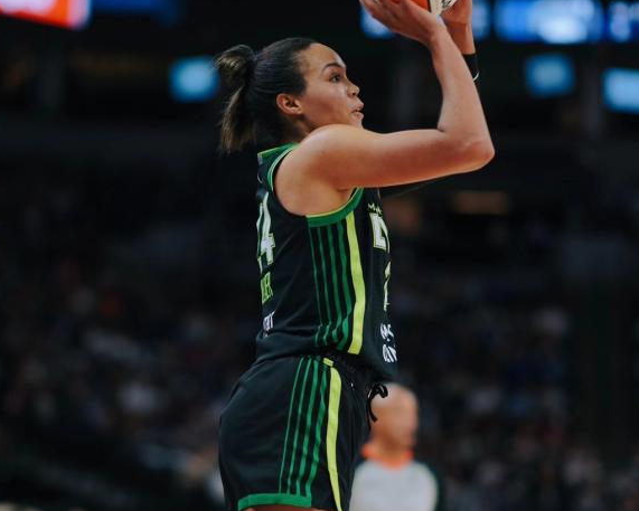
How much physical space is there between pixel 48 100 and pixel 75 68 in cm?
101

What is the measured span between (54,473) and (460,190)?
44.2 ft

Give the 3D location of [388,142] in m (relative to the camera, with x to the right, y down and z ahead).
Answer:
(0.19, -0.31, 6.84)

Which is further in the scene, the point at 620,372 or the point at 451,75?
the point at 620,372

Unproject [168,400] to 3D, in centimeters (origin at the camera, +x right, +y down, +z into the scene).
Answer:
(-213, 206, 3516)

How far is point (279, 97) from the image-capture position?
7.62m

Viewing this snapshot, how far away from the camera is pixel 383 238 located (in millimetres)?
7462

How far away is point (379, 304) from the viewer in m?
7.36

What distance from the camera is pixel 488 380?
36.7 m

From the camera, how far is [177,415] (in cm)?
3466

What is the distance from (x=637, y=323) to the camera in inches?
1578

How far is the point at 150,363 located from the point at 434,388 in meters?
4.23

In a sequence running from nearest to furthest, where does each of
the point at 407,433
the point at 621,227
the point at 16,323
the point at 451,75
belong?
the point at 451,75 < the point at 407,433 < the point at 16,323 < the point at 621,227

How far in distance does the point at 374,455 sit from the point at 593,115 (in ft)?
98.7

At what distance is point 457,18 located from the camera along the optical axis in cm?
802

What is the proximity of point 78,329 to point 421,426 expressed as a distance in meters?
5.86

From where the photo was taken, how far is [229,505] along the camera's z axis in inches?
286

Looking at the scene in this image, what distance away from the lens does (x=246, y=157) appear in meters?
41.0

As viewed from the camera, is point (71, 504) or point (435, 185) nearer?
point (71, 504)

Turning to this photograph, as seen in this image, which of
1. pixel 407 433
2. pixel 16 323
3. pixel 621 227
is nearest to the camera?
pixel 407 433

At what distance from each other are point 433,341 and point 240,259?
672 centimetres

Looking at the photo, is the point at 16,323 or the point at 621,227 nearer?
the point at 16,323

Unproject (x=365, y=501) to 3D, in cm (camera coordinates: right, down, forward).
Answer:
(23, 122, 1234)
